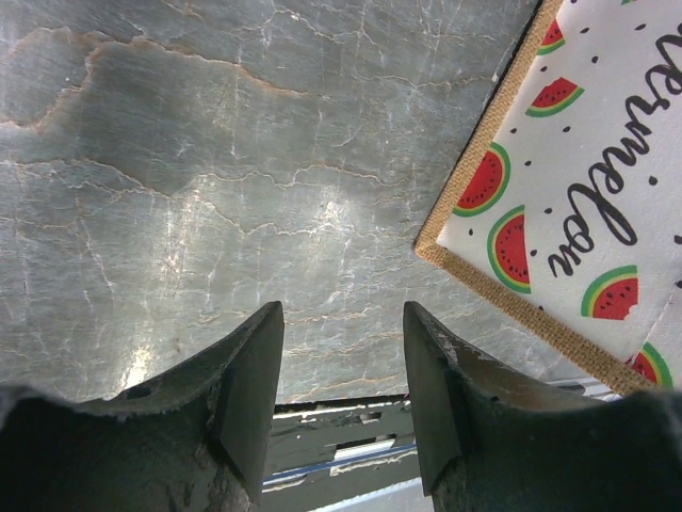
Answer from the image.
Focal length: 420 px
point (485, 210) vs point (53, 256) depth delta	3 in
point (46, 208) depth estimate	6 in
true distance point (578, 170) to point (452, 298)	6 in
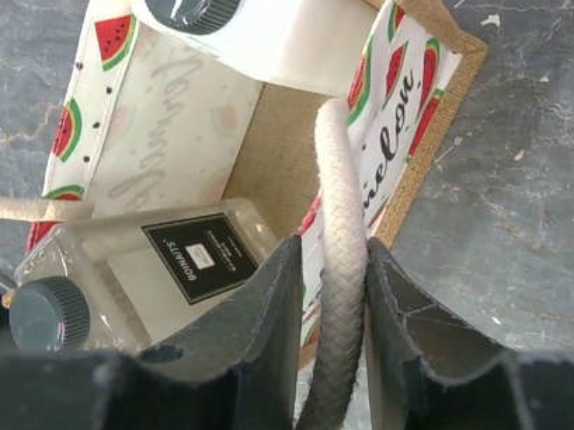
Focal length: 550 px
point (265, 114) vs point (552, 314) depth delta	3 in
point (169, 362) depth estimate	3 in
true distance point (552, 314) to point (552, 157)	4 in
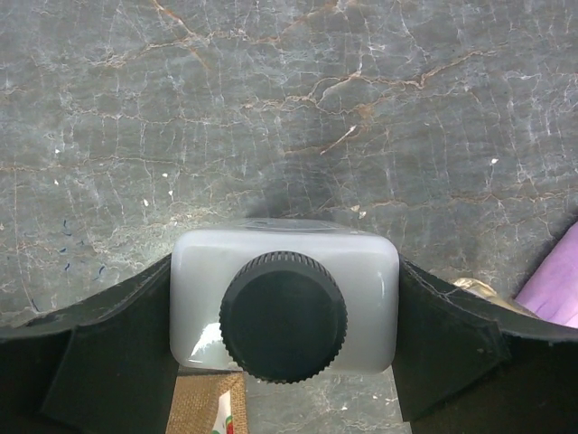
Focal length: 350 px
point (267, 65) vs point (72, 382) depth delta	8 in
point (498, 137) depth estimate	10 in
true distance point (296, 189) to point (438, 264)	5 in
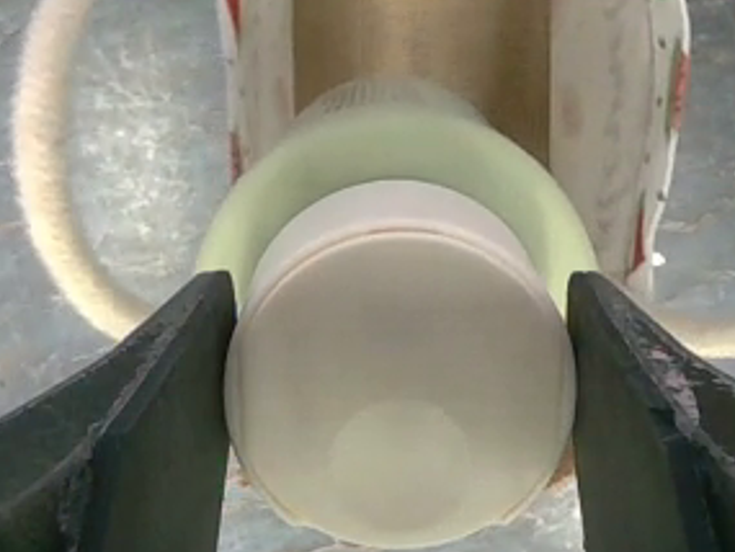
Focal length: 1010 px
point (94, 220) vs point (473, 370) depth delta	13 in
point (537, 122) depth estimate	17 in
true distance point (94, 220) to point (315, 125)	13 in
